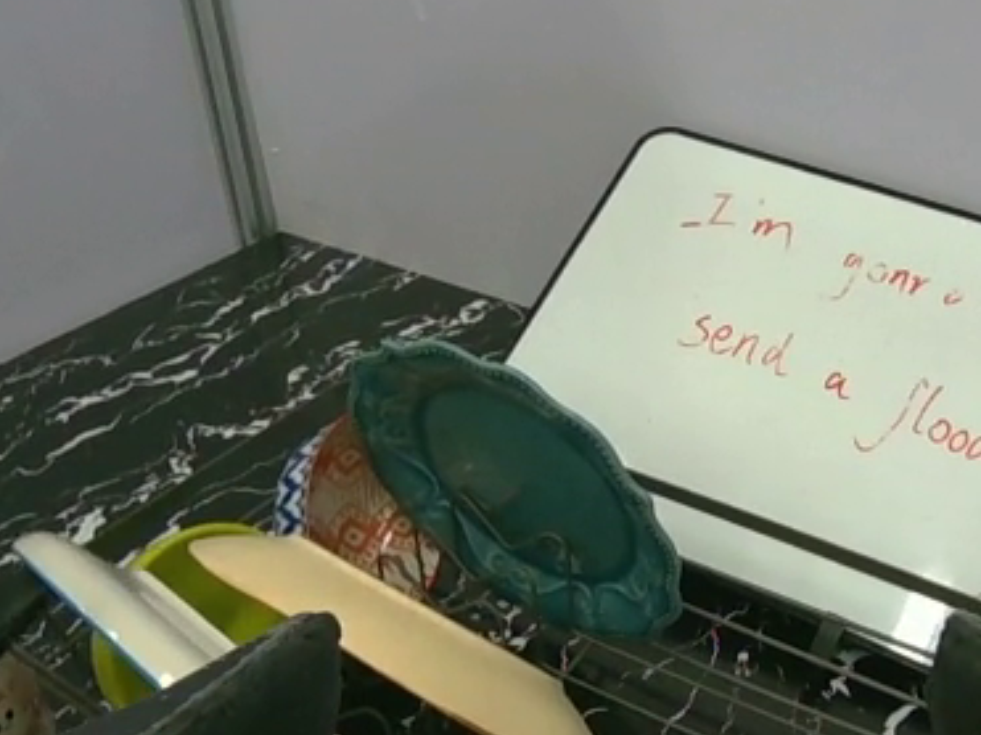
- What's the distance from the claw tips to the teal plate @ column 524, row 493?
[A] 117.0 cm
[B] 68.5 cm
[C] 23.5 cm
[D] 40.1 cm
- D
- Is the white plate @ column 154, row 630 sitting left or right of the fingertips?
[A] right
[B] left
- B
- Report the distance the white plate @ column 154, row 630 lies ahead of the fingertips along the gripper's heading.
[A] 12.8 cm
[B] 8.7 cm
- B
